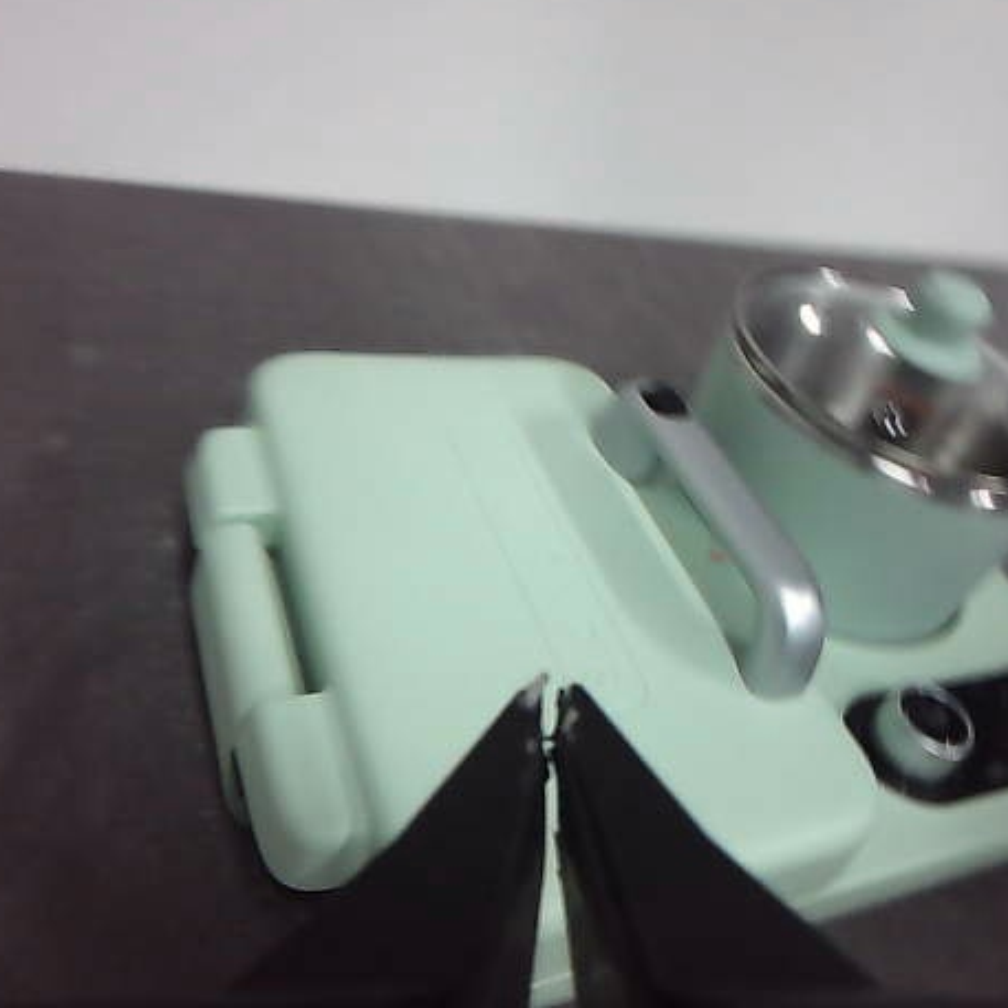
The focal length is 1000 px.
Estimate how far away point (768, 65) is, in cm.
78.2
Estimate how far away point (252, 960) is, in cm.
31.2
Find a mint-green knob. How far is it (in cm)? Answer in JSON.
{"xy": [934, 336], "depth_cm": 40.9}
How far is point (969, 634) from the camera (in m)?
0.45
